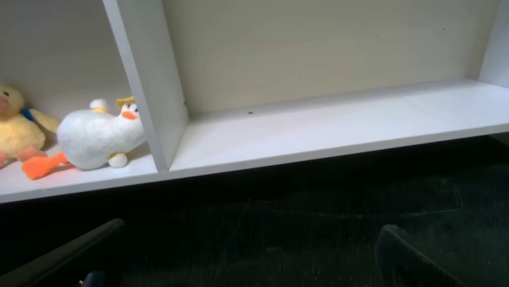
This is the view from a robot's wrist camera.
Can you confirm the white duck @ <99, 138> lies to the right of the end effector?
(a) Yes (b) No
b
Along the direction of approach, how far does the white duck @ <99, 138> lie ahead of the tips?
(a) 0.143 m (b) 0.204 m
b
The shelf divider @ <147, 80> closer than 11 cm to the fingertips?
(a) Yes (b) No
b
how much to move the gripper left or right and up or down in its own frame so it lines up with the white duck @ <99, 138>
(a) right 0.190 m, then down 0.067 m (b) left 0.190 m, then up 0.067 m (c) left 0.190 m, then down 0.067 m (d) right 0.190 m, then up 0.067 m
c
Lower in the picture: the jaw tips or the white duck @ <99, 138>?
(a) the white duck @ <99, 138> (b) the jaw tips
b
